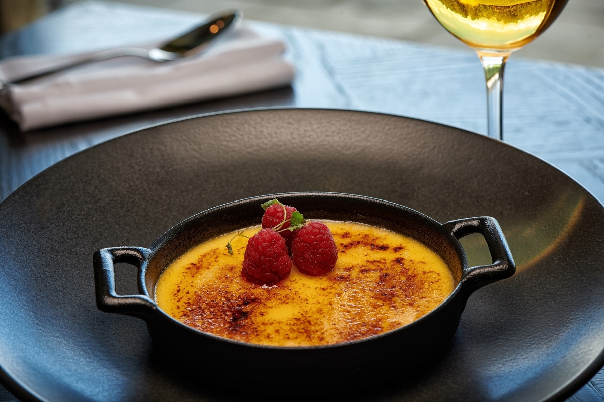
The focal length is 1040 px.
Q1. Depth check: which is nearer the camera, point (485, 20) or the mini cast iron dish?
A1. The mini cast iron dish.

Q2. Need the closer of the silver spoon and the red raspberry located at (266, 259) to the camera.
A2. The red raspberry.

Q3. Does the glass stem lie farther from the camera than point (423, 102)? True or false?
A3. False.

Q4. Say how far point (171, 105) is from point (485, 20).
A4. Approx. 255 mm.

Q5. Work out how far the mini cast iron dish located at (304, 359) is from the glass stem located at (494, 91).
A5. Approx. 233 mm.

Q6. please estimate depth for the spoon handle located at (87, 61)
A6. Approx. 685 mm.

